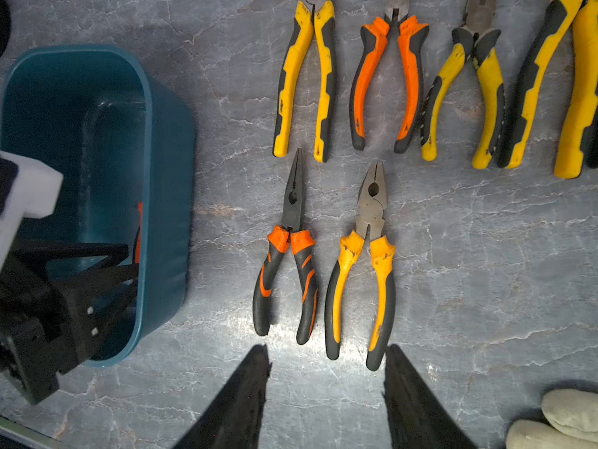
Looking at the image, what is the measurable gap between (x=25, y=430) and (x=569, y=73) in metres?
0.685

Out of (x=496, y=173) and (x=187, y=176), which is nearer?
(x=496, y=173)

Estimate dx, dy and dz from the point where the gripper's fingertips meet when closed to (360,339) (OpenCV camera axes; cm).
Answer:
(4.7, 4.9, 13.2)

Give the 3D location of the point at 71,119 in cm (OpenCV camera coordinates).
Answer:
(-23.9, -10.4, 28.8)

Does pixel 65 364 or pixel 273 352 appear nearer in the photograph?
pixel 65 364

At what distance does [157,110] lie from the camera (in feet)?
0.678

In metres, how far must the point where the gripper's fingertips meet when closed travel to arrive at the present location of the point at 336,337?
0.132

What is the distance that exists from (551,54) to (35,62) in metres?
0.422

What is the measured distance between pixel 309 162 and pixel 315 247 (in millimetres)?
75

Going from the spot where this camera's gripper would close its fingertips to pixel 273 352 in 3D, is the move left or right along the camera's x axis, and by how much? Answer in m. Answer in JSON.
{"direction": "left", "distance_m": 0.034}

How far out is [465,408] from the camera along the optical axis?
0.203 meters

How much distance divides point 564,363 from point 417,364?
0.110 m

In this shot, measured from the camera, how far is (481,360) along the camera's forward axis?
0.648 feet

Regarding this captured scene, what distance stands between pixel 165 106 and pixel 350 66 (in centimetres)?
16.1

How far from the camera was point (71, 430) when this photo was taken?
1.111ft

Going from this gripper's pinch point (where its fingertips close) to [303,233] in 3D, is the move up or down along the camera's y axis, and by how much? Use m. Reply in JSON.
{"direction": "up", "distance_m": 0.041}

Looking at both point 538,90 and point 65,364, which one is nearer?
point 538,90

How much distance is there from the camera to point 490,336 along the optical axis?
19.5 centimetres

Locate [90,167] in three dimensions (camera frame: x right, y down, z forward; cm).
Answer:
(-23.3, -6.1, 30.5)

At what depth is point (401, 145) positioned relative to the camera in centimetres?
19.5

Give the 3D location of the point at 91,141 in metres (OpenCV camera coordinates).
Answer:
(-0.231, -0.087, 0.303)

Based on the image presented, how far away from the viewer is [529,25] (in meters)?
0.177

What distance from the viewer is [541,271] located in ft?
0.595

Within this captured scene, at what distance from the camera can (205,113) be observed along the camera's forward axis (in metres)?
0.264

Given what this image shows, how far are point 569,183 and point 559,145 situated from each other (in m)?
0.029
